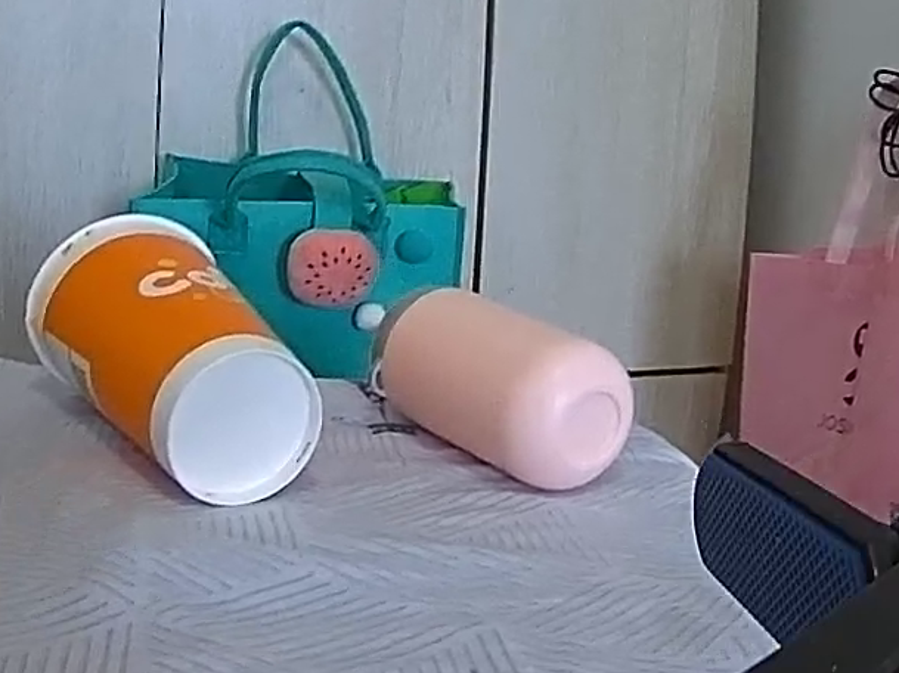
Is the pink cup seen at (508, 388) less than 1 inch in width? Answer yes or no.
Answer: no
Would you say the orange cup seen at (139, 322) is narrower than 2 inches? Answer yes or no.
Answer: no
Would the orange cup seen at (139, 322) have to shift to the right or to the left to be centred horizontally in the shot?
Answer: right
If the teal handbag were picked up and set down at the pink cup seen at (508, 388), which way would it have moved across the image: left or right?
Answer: right
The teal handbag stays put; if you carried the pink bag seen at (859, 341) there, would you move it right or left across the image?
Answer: left
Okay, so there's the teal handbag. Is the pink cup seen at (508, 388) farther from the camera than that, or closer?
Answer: closer
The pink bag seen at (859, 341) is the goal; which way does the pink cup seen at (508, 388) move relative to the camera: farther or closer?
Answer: farther
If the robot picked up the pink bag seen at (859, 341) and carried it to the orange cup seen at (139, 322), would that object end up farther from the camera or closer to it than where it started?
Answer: closer
